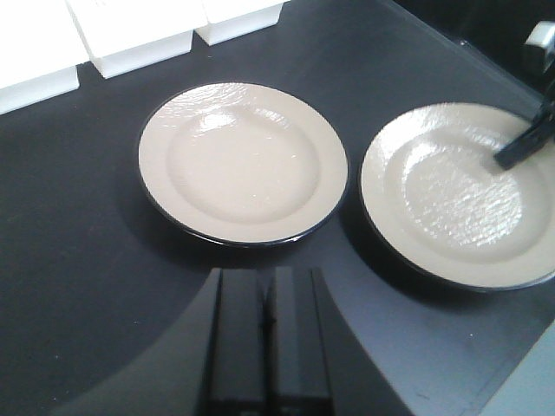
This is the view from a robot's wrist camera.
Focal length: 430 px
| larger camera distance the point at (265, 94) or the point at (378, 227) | The point at (265, 94) |
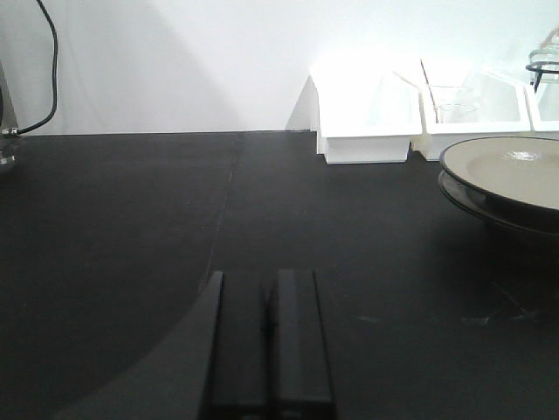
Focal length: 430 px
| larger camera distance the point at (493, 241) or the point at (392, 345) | The point at (493, 241) |
